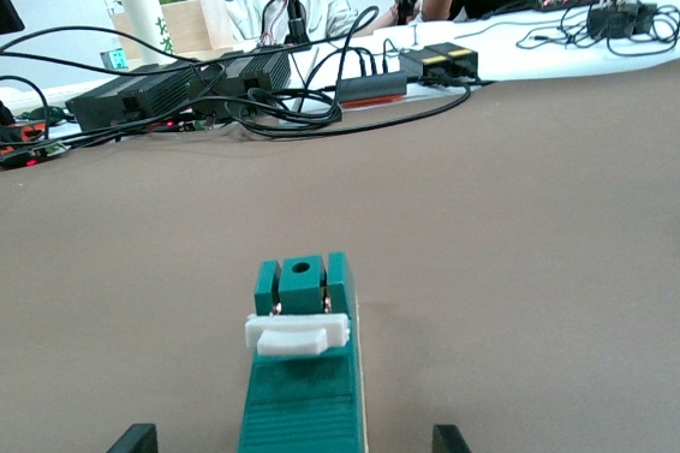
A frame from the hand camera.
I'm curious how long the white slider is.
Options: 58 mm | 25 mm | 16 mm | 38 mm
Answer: 38 mm
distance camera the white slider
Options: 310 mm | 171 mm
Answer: 171 mm
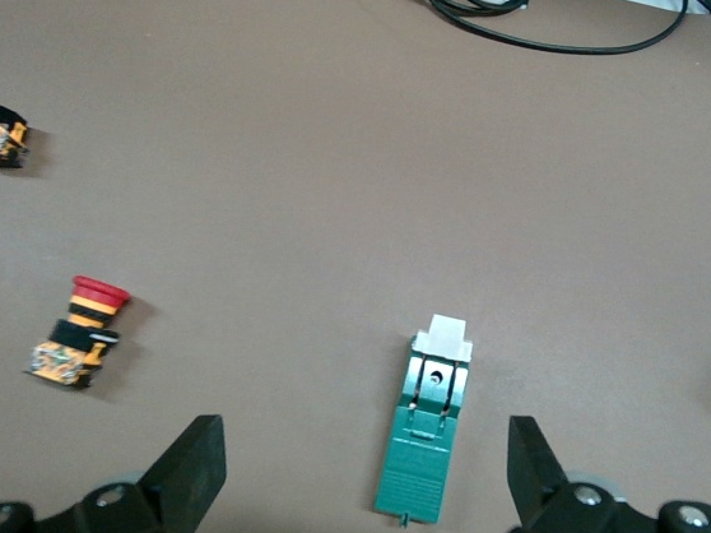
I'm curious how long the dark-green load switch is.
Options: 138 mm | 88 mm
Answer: 138 mm
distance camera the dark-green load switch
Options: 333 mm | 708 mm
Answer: 333 mm
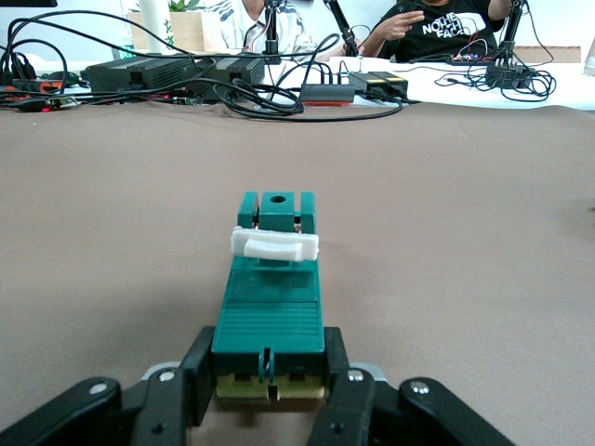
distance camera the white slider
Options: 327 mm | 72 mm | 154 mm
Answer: 154 mm
